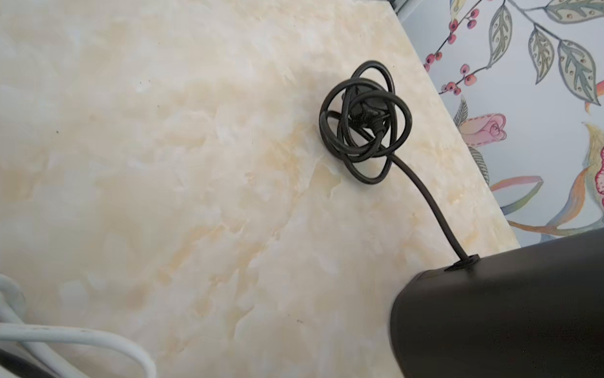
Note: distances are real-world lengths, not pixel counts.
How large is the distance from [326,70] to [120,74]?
216 mm

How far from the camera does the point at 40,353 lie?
0.153 metres

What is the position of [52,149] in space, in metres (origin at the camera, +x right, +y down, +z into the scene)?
(-0.156, -0.022, 0.203)

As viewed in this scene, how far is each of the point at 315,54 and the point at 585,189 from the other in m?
0.421

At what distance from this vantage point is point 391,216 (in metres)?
0.349

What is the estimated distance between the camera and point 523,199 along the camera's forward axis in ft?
1.749

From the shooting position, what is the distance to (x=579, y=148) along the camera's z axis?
0.471 metres

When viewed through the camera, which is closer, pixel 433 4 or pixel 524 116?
pixel 524 116

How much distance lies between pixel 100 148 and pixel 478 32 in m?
0.547

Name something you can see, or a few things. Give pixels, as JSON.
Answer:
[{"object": "black cord", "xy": [361, 123]}]

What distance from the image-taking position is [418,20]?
23.32 inches

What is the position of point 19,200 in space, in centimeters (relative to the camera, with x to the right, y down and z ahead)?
(-16.2, 0.7, 18.4)

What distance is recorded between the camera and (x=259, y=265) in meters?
0.246

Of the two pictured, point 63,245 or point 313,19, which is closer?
point 63,245

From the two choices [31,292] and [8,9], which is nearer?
[31,292]

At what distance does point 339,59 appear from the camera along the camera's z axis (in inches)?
15.99

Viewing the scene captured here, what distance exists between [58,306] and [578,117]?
1.995ft

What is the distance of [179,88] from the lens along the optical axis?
27.1 centimetres
